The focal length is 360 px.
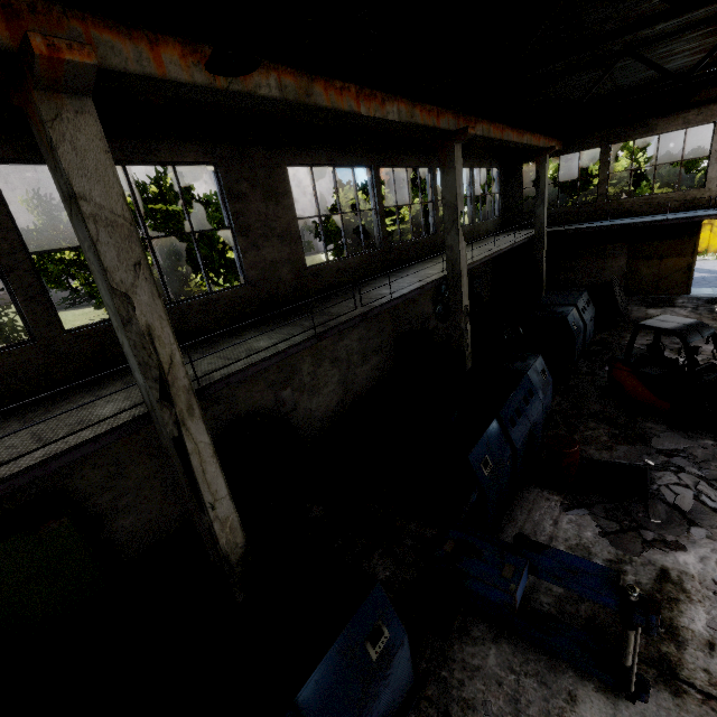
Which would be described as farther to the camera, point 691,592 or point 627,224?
point 627,224

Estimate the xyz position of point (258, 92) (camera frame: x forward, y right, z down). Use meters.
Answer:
(5.00, -1.40, -3.71)

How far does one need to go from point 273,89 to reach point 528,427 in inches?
314

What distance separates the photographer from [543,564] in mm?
4531

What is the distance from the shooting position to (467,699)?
15.3 feet

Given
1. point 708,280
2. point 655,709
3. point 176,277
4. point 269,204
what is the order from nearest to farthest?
point 655,709 → point 269,204 → point 176,277 → point 708,280

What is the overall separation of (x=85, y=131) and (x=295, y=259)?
6.13 meters

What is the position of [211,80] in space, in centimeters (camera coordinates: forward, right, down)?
(448, -184, -348)

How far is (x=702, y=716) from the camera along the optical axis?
4.19 meters

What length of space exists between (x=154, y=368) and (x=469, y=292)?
16.3m

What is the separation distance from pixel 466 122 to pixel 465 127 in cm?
99

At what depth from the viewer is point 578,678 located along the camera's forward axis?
4691 mm

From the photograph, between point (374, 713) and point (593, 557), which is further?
point (593, 557)

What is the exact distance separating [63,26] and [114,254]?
2.07 metres

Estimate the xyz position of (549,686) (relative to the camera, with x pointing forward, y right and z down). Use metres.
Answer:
(4.66, 2.49, 4.26)

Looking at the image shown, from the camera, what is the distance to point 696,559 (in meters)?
5.88

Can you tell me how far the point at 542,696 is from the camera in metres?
4.58

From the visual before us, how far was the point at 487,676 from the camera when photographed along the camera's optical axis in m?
4.86

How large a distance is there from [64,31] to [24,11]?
28 cm

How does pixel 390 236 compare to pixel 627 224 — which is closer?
pixel 627 224

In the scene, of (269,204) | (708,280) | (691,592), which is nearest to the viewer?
(691,592)

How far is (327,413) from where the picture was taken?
37.0 ft

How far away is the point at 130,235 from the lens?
3982 millimetres
